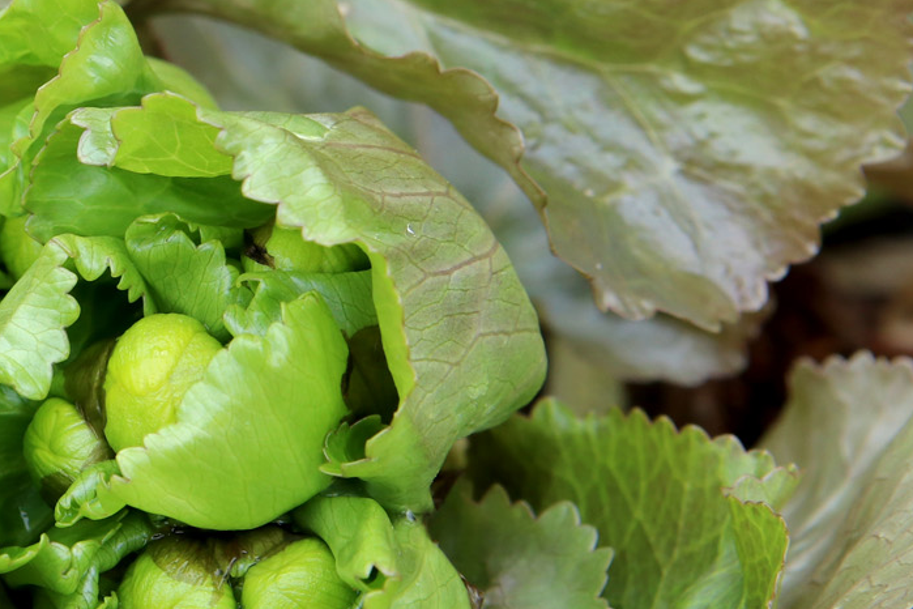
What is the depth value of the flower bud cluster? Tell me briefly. The flower bud cluster sits about 0.227 m away.
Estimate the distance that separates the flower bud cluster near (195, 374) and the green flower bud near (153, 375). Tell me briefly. 0.004 m or so.
